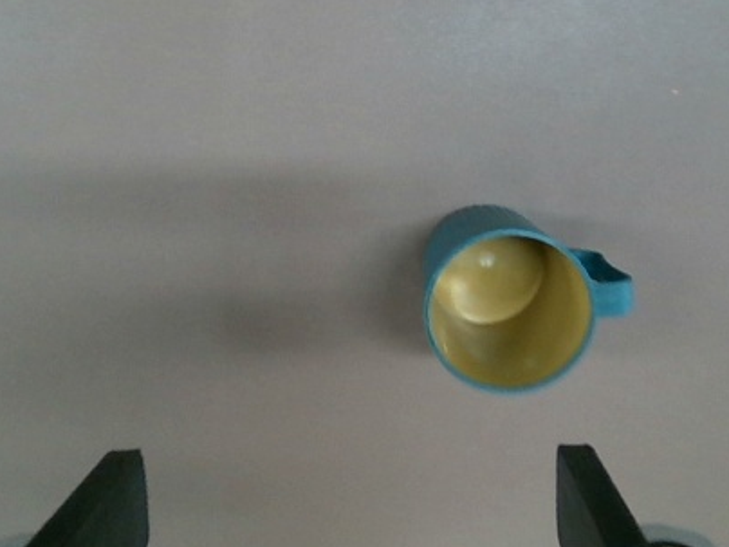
[request] Say whether the handle is less than 0.09 metres from the pincer tips. Return a boolean.
[reply] false
[request] With 0.1 metres more along my pointing direction, would I still be short of the cup? Return a boolean.
[reply] true
